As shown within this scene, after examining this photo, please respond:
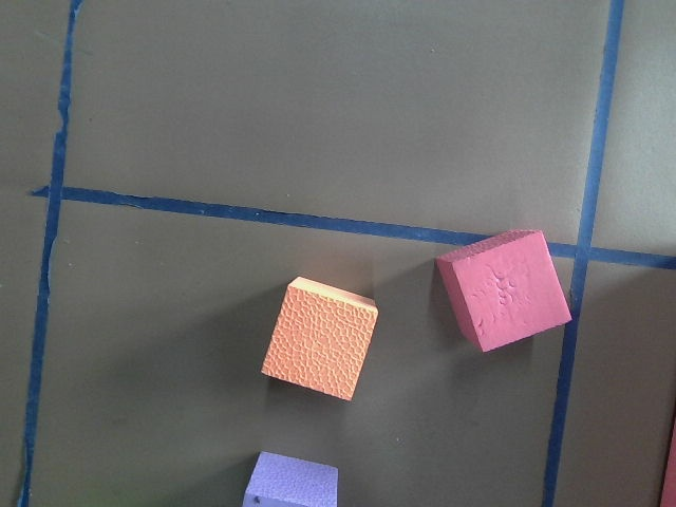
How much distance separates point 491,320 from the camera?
1.007 feet

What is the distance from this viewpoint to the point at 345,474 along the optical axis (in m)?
0.371

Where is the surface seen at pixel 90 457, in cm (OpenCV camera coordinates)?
(-19.2, 15.9, 37.5)

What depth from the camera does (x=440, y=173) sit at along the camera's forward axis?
0.362 m

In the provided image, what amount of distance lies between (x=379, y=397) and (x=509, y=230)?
158 mm

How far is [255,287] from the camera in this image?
14.48 inches

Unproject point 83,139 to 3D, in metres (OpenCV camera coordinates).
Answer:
(-0.192, -0.084, 0.367)

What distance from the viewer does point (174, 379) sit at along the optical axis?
0.371 meters

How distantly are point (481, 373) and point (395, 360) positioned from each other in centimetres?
6.5

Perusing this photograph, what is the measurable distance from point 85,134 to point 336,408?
280 millimetres

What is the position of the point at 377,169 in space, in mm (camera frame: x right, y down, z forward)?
(28, -61, 363)

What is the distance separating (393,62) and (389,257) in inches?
5.66

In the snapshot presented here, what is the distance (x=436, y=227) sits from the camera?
363 mm

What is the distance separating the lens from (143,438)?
373 mm

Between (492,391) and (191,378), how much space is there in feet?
0.746

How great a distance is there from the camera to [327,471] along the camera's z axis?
0.363m

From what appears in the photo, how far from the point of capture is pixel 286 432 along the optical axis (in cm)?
37.1

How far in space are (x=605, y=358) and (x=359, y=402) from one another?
0.187m
